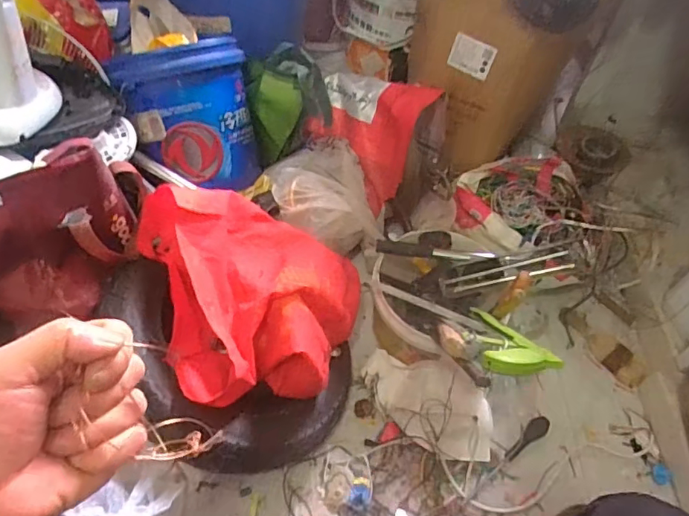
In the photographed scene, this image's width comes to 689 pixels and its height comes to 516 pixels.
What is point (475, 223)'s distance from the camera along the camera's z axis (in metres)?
0.97

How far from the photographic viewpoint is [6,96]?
2.269 feet

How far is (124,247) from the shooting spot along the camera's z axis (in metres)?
0.76

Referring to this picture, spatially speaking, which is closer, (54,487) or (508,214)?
(54,487)

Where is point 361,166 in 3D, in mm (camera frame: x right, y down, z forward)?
(35, -183, 1039)

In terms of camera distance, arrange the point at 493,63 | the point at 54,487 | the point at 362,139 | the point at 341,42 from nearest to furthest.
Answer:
the point at 54,487, the point at 493,63, the point at 362,139, the point at 341,42

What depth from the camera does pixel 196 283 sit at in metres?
0.68

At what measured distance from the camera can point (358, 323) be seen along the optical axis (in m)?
0.98

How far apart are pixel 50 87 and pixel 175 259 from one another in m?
0.33

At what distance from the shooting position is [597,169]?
1.19 metres

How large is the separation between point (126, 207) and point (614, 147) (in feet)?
3.44

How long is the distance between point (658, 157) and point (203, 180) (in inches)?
39.52

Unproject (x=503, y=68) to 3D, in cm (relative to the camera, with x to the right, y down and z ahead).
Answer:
(28.1, -33.6, 92.1)

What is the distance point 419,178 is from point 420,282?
222mm

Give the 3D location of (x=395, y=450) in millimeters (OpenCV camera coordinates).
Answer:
(83, 313, 848)

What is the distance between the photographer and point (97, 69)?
85.7cm

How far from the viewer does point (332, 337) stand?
817 mm

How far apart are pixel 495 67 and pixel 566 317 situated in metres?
0.50

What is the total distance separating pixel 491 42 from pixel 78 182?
70.0cm

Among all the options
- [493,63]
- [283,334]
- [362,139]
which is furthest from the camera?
[362,139]

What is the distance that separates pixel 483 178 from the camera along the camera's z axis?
1060 mm

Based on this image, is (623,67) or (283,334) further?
(623,67)

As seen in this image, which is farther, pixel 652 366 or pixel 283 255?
pixel 652 366
